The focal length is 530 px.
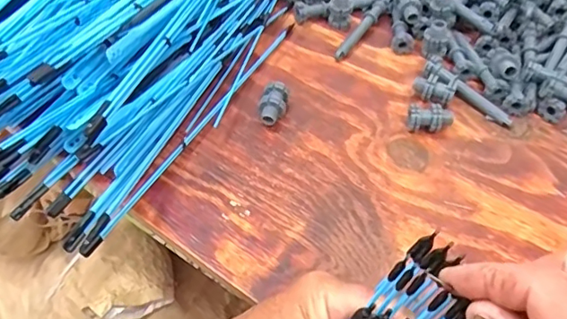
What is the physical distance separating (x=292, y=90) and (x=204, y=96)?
8.3cm

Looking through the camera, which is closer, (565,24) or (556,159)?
(556,159)

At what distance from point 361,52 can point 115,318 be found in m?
0.43

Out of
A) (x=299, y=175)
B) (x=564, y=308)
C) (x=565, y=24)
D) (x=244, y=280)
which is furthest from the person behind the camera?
(x=565, y=24)

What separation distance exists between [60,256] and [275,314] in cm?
68.2

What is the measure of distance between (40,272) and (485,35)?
2.519 ft

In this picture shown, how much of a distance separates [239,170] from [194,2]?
0.18 metres

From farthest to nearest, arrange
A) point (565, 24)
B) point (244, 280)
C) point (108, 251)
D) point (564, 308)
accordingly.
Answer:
point (108, 251)
point (565, 24)
point (244, 280)
point (564, 308)

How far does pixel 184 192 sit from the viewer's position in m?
0.44

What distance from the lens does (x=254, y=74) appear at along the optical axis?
20.64 inches

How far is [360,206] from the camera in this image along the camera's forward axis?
16.85 inches

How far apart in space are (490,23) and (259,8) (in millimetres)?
233

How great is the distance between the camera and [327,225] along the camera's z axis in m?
0.42

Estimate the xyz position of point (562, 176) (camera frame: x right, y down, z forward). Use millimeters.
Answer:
(233, 14, 445)

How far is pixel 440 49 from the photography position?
53.1 centimetres

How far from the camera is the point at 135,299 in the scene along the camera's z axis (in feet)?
2.11

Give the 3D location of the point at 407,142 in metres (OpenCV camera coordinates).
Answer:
(0.109, -0.015, 0.467)

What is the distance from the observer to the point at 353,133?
477 mm

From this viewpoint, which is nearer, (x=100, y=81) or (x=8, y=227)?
(x=100, y=81)

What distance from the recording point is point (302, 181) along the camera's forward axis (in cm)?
44.3

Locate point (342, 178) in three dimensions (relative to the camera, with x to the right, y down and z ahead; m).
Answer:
(0.049, 0.016, 0.443)

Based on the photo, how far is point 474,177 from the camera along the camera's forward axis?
0.45 meters

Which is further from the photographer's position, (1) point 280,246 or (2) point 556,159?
(2) point 556,159
